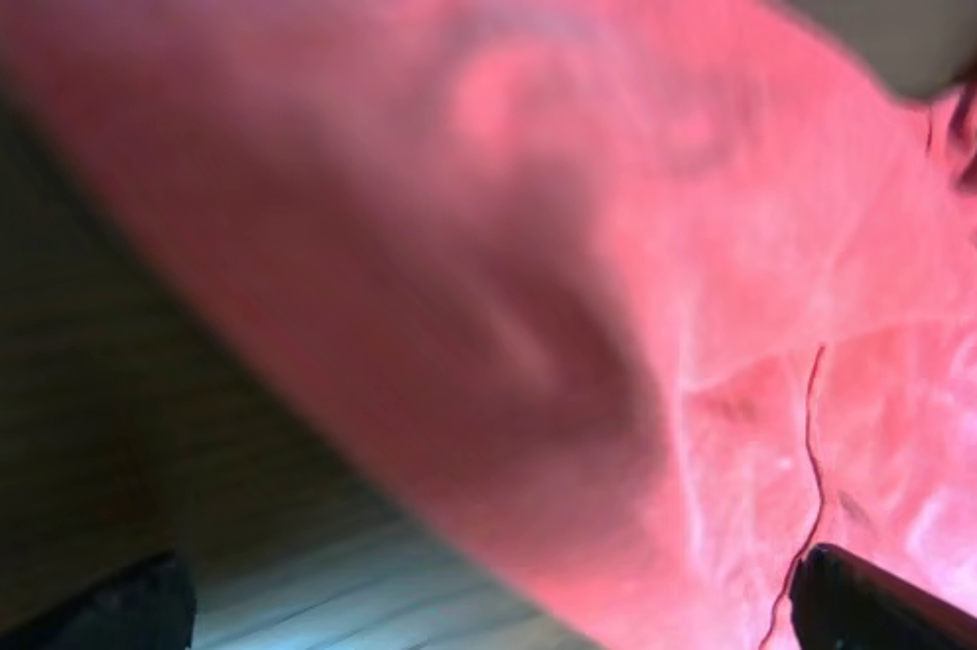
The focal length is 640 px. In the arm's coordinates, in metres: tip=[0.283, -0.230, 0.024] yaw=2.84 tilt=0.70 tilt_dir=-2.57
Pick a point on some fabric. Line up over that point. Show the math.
Fabric: pixel (676, 298)
Going straight down, the gripper lands at: (413, 540)
Error right in the image: about 0.065 m
Error up in the image: about 0.052 m
Image right, in the arm's axes = (cos(yaw), sin(yaw)) = (cos(2.84), sin(2.84)) = (-0.955, 0.297)
Image up, in the arm's axes = (-sin(yaw), cos(yaw)) = (-0.297, -0.955)
Move = error right * image right + error up * image up = 0.065 * (-0.955, 0.297) + 0.052 * (-0.297, -0.955) = (-0.078, -0.030) m
Goal = tip + move = (0.283, -0.230) + (-0.078, -0.030) = (0.205, -0.260) m
Length of the move = sqrt((-0.078)^2 + (-0.030)^2) = 0.084 m
Lined up before moving (within 0.02 m)? 0.084 >= 0.02, so no
